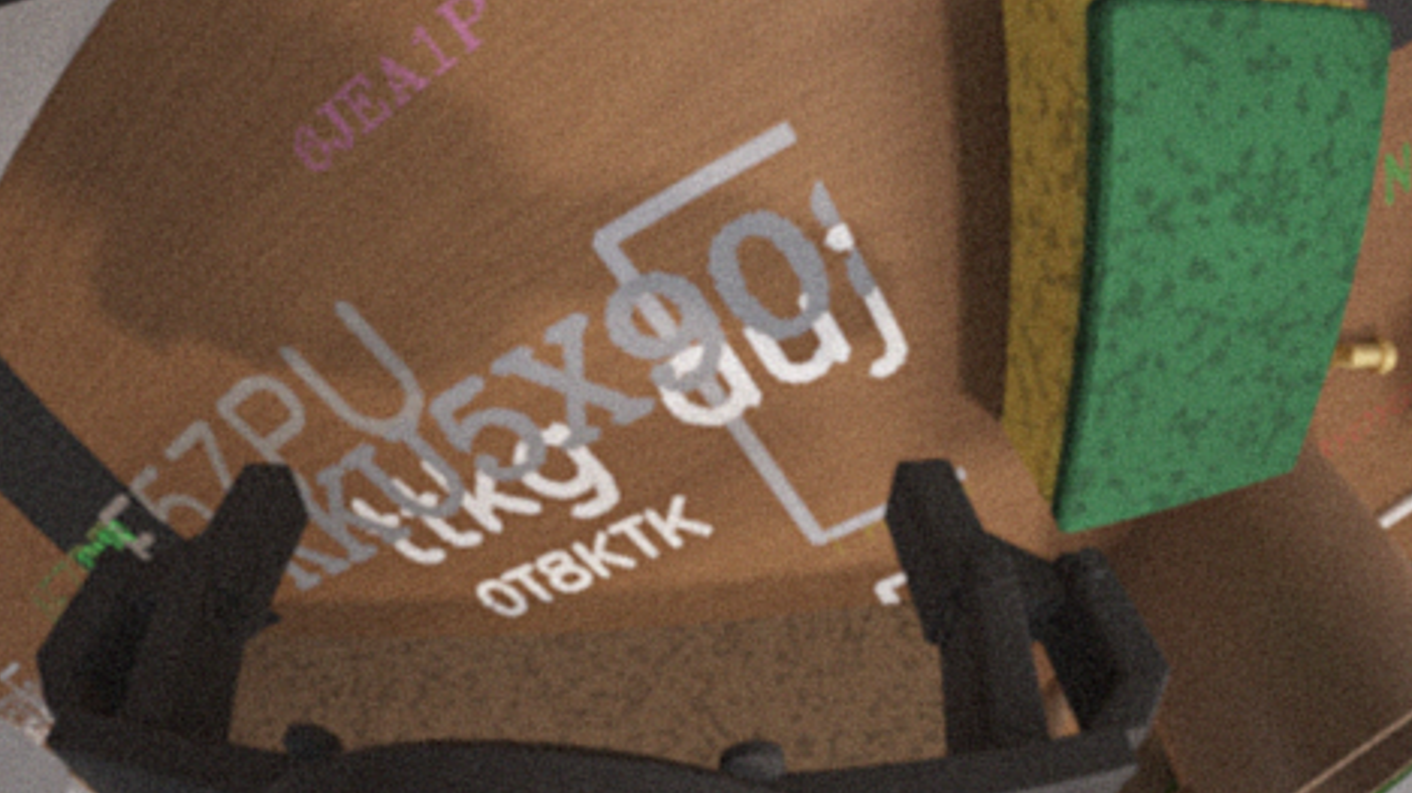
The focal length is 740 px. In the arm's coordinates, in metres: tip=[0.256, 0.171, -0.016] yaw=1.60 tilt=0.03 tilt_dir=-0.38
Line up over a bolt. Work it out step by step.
Bolt: pixel (1365, 354)
Spot straight below the gripper: (599, 375)
Error right in the picture ≈ 0.180 m
Error up in the picture ≈ 0.013 m
Picture right, in the arm's axes = (cos(yaw), sin(yaw)) = (cos(1.60), sin(1.60)) = (-0.029, 1.000)
Picture up, in the arm's axes = (-sin(yaw), cos(yaw)) = (-1.000, -0.029)
Move = error right · picture right + error up · picture up = 0.180 · (-0.029, 1.000) + 0.013 · (-1.000, -0.029) = (-0.018, 0.180) m
New position = tip + move = (0.256, 0.171) + (-0.018, 0.180) = (0.238, 0.351) m
Distance to move = √((-0.018)² + 0.180²) = 0.181 m
Lined up to begin with (within 0.02 m)? 0.181 ≥ 0.02, so no
